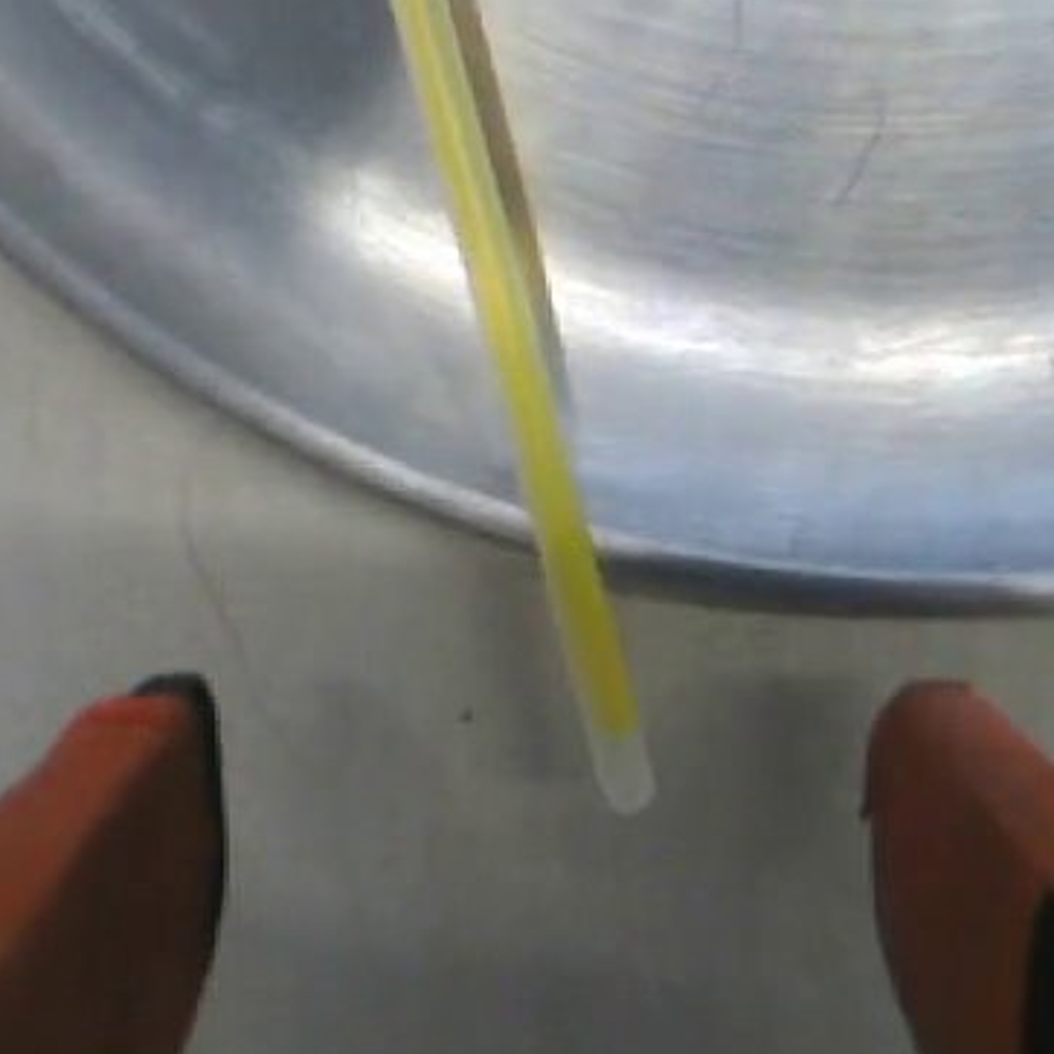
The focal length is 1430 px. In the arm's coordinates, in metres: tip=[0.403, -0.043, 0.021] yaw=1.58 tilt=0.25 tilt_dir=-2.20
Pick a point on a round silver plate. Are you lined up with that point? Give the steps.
Round silver plate: at (1000, 129)
Where the gripper would land: (610, 658)
Gap right in the image ≈ 0.034 m
Gap up in the image ≈ 0.053 m
Image right, in the arm's axes = (cos(yaw), sin(yaw)) = (cos(1.58), sin(1.58)) = (-0.009, 1.000)
Image up, in the arm's axes = (-sin(yaw), cos(yaw)) = (-1.000, -0.009)
Move = gap right * image right + gap up * image up = 0.034 * (-0.009, 1.000) + 0.053 * (-1.000, -0.009) = (-0.053, 0.034) m
Goal = tip + move = (0.403, -0.043) + (-0.053, 0.034) = (0.350, -0.009) m
Distance to move = sqrt((-0.053)^2 + 0.034^2) = 0.063 m
Lined up (within 0.02 m)? 0.063 >= 0.02, so no
